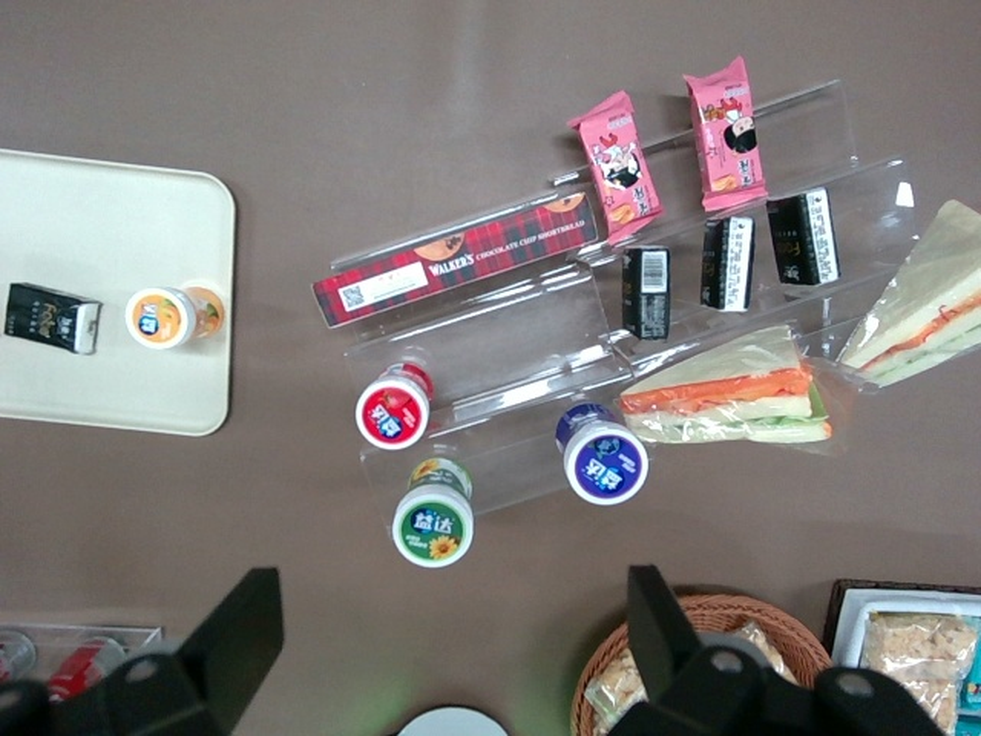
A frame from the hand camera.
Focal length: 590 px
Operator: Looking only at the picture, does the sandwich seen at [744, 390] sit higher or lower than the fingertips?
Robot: Higher
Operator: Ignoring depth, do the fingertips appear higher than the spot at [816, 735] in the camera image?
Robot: Yes
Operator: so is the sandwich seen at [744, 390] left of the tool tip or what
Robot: No
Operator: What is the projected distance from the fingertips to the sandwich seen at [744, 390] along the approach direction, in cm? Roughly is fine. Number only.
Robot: 25
